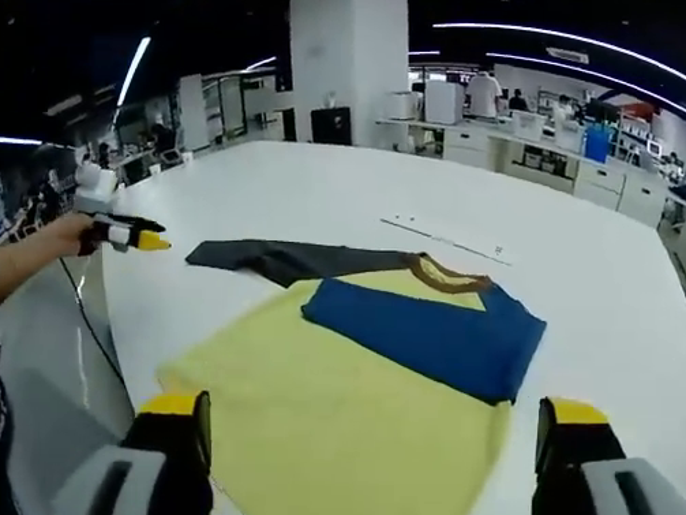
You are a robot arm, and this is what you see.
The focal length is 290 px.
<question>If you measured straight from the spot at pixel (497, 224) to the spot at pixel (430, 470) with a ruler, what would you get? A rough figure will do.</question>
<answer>21 inches</answer>
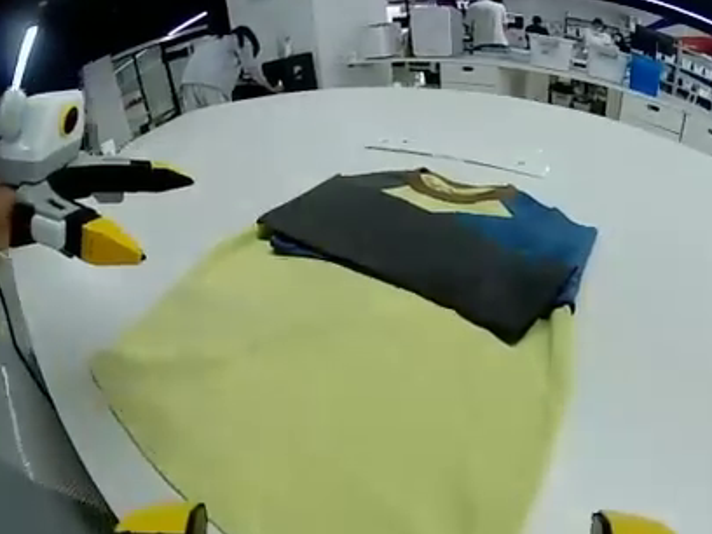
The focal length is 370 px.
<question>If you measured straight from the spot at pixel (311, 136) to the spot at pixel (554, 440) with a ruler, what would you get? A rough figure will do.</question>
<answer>27 inches</answer>
